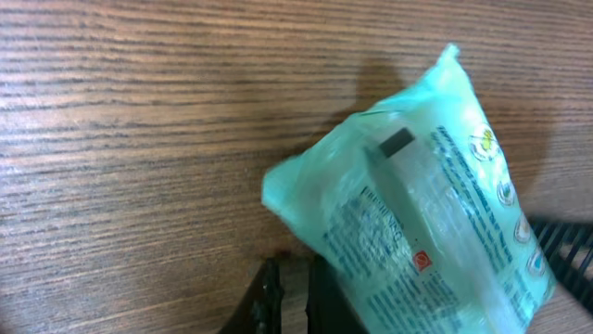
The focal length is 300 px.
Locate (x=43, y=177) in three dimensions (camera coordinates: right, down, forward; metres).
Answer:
(-0.068, 0.003, 0.080)

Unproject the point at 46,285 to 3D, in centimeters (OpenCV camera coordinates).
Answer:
(-6.9, 3.2, 8.2)

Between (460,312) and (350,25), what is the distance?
0.10m

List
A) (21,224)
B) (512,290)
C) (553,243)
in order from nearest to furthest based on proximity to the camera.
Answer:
(21,224), (512,290), (553,243)

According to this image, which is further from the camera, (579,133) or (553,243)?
(579,133)

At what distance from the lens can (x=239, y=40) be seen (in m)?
0.09

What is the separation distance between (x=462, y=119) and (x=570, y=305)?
0.516 ft

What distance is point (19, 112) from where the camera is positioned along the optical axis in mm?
77

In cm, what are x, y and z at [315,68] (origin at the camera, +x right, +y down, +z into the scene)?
(0.6, -3.4, 10.3)

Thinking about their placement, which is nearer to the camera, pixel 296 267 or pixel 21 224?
pixel 21 224

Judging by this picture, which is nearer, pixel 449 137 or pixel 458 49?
pixel 449 137

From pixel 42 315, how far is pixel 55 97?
2.37 inches

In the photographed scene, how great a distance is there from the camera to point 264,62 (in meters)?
0.10

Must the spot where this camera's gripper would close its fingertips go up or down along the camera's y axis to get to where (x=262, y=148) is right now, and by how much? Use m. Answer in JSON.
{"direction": "up", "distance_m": 0.040}

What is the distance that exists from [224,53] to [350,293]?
8.4 centimetres

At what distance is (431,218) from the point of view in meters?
0.09

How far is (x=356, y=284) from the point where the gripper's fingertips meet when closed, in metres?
0.02

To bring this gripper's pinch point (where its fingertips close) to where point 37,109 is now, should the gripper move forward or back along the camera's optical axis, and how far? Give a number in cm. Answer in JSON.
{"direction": "back", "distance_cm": 1.8}

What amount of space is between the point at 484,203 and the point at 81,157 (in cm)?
12.2

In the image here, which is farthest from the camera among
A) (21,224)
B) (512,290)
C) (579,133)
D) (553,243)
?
(579,133)

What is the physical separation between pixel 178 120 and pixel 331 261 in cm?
6.3

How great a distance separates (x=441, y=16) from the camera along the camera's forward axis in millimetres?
118

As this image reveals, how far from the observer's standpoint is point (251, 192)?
9.9 cm

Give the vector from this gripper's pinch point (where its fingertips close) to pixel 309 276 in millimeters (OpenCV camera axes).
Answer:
(5, 5, 11)

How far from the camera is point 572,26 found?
146mm

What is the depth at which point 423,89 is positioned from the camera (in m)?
0.10

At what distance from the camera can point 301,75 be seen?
0.332ft
